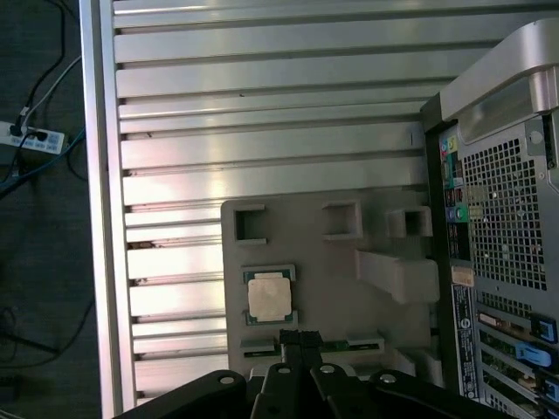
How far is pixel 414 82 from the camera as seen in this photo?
0.386m

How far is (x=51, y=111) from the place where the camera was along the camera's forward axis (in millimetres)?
1175

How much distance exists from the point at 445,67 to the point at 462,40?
0.123ft

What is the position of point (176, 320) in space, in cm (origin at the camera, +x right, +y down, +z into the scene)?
(-11.0, 11.5, 36.9)

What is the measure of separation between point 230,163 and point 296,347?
0.268 meters

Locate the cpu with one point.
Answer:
(268,297)

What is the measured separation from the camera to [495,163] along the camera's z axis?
0.915ft

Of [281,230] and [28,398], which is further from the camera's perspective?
[28,398]

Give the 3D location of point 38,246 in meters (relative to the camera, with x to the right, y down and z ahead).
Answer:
(-0.816, 0.111, 1.159)

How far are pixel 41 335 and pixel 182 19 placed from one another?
3.974 ft

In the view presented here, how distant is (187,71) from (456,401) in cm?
38.4

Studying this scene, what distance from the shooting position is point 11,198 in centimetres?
115.9

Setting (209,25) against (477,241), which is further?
(209,25)

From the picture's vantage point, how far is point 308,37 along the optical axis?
384 mm

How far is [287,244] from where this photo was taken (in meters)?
0.368

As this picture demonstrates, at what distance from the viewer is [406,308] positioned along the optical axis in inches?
14.56

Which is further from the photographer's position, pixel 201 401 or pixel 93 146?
pixel 93 146

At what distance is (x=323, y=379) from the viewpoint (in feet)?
0.355
